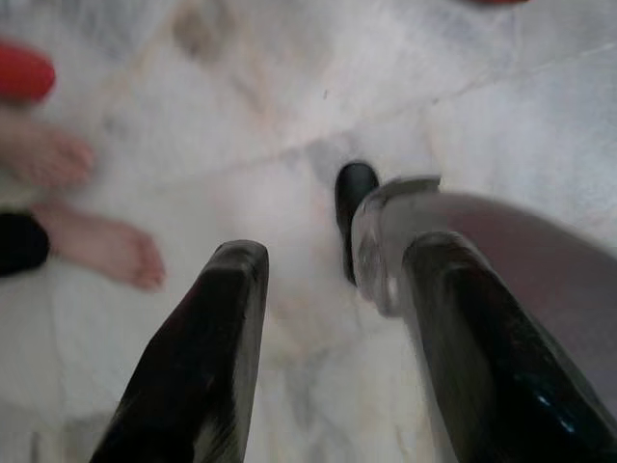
Please tell me the depth of point column 57, row 75 as seen from the camera. No need to be exact.

23 inches

Distance of point column 231, row 167 relative to point column 57, row 75? No need to be exact.

12 inches

camera to point column 352, row 201 distance pls
No need to be exact.

23 inches

How far back from the lens is point column 528, row 134? No need to be exact.

23 inches

What's the 3D distance point column 528, row 134 to point column 262, row 410? No need to be exact.

24 inches

please estimate depth for point column 231, row 167
No need to be exact.

24 inches

What's the length of the vector from point column 243, row 87 to point column 352, row 201? No need to be exact.

9 inches

